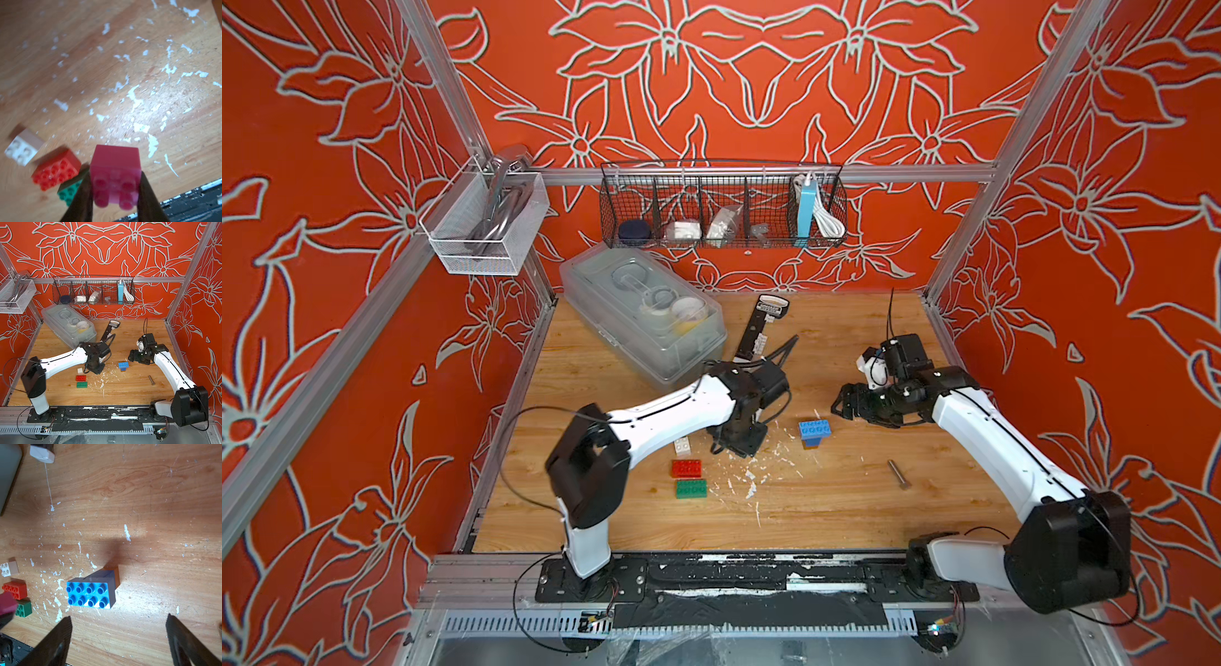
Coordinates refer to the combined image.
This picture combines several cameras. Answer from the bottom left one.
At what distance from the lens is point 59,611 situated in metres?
0.306

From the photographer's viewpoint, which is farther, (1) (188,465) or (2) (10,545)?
(2) (10,545)

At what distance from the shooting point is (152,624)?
21.2 centimetres

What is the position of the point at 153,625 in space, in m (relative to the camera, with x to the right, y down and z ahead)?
(0.073, 0.113, 0.212)

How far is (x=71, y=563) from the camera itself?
0.271 metres

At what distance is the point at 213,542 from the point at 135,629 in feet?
0.598

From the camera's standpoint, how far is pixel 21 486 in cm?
30.4

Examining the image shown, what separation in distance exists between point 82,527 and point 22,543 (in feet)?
0.613

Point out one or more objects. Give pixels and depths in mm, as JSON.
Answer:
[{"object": "wide light blue brick", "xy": [89, 594], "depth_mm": 163}, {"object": "blue-and-brown stem", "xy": [116, 574], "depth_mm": 218}]

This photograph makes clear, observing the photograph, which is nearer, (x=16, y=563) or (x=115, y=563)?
(x=115, y=563)

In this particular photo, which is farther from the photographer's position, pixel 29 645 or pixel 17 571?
pixel 29 645

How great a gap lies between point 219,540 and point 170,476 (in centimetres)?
10.7

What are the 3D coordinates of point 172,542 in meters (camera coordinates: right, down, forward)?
(0.094, -0.018, 0.181)

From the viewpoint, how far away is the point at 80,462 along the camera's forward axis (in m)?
0.230

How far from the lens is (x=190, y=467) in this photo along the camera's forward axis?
160 millimetres

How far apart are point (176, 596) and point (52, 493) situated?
0.298 m

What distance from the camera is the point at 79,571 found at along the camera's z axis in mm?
264

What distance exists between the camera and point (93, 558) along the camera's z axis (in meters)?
0.245
